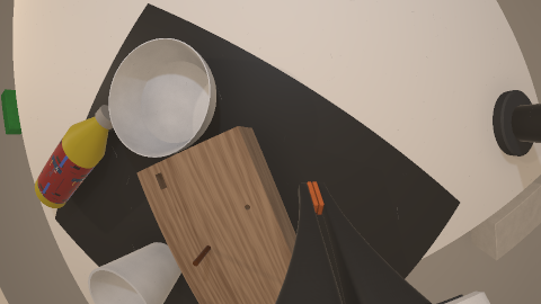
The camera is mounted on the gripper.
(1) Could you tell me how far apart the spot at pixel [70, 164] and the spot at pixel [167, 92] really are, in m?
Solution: 0.16
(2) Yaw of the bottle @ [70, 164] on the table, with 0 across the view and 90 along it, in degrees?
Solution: 37
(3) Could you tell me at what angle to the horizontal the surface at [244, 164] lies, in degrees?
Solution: 0
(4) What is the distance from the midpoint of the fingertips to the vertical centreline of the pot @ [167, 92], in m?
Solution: 0.17
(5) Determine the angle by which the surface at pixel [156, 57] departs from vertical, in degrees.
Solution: 19
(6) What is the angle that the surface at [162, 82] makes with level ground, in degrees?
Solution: 0
